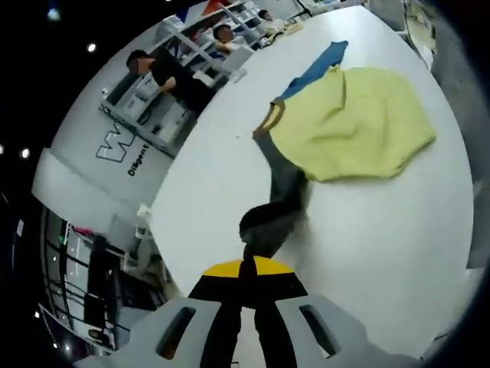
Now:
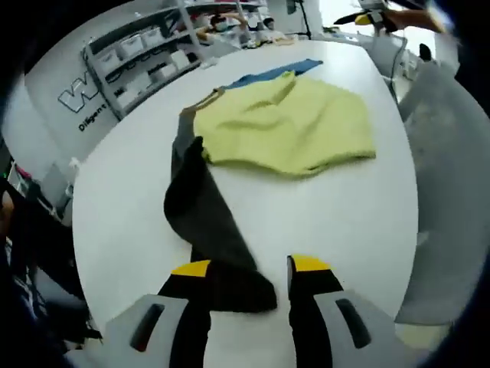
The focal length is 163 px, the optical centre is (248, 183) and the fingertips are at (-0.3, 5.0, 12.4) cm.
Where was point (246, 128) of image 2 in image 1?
[332, 140]
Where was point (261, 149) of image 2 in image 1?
[355, 159]
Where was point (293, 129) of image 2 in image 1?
[371, 130]
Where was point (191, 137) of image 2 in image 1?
[284, 160]
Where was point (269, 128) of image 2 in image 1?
[352, 135]
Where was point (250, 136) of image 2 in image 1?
[339, 147]
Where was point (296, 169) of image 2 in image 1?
[388, 172]
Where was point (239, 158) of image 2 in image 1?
[342, 173]
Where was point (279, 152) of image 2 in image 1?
[369, 158]
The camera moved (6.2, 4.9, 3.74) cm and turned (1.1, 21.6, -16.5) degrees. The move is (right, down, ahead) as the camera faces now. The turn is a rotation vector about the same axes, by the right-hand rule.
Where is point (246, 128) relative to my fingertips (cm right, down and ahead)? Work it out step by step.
Same point in image 1: (332, 140)
Lens distortion: large, but it has little effect on this depth
Corrected for the turn = (332, 140) rotated by (-1.1, -21.6, 16.5) degrees = (272, 162)
Shift in y = 162 - 128 = 34 px
Pixels from centre = 162 - 183 = -21 px
Depth = (focal length × move down - pixels from centre × move ahead) / shift = (163 × 4.9 - (-21) × 3.74) / 34 = (798.7 - (-78.54)) / 34 = 877.24 / 34 = 25.8 cm
Right of the camera ≈ -0.2 cm
Down from the camera ≈ -9.1 cm
Offset = (right, down, depth) - fingertips = (-0.2, -9.1, 25.8) - (-0.3, 5.0, 12.4) = (0.1, -14.1, 13.4) cm
Is that point where the fingertips would close? no
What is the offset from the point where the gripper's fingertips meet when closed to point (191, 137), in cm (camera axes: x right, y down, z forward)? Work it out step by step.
Same point in image 1: (284, 160)
Lens distortion: too large to triangulate
Depth ≈ 27.2 cm
Right of the camera ≈ -10.1 cm
Down from the camera ≈ -8.2 cm
Offset = (right, down, depth) - fingertips = (-10.1, -8.2, 27.2) - (-0.3, 5.0, 12.4) = (-9.8, -13.2, 14.8) cm
Is that point where the fingertips would close? no
